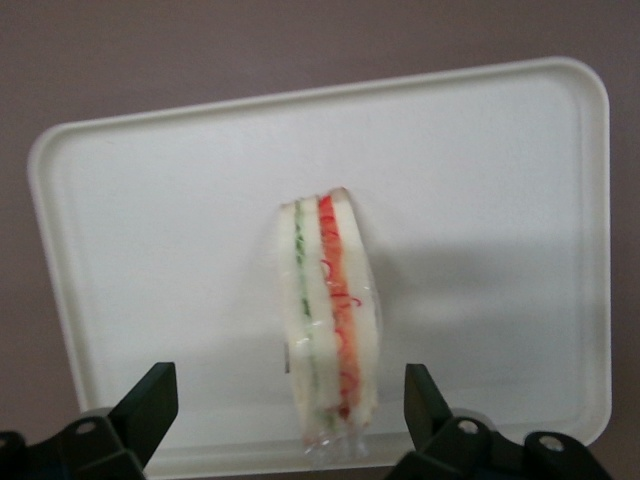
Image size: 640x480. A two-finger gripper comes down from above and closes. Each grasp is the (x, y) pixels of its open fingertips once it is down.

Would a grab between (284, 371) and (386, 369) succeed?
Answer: Yes

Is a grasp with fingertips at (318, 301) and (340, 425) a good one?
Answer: No

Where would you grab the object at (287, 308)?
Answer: [[274, 327], [394, 308]]

